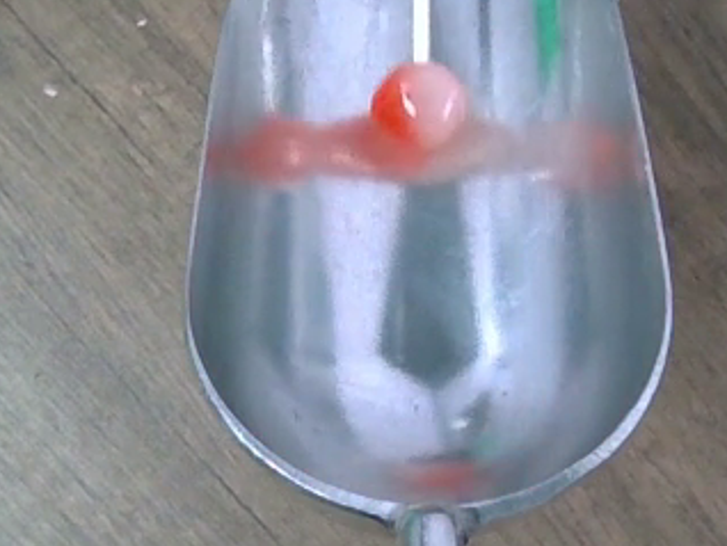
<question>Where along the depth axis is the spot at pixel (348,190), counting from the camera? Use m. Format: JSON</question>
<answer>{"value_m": 0.119}</answer>
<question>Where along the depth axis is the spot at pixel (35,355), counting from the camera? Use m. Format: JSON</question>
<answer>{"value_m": 0.220}</answer>
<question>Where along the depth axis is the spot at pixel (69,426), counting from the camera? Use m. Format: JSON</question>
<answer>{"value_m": 0.220}</answer>
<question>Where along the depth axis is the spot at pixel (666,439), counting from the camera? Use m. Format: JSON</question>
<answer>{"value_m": 0.224}</answer>
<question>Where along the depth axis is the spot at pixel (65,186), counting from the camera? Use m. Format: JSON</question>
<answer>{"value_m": 0.221}</answer>
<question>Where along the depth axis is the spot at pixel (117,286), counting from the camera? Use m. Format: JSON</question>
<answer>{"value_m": 0.221}</answer>
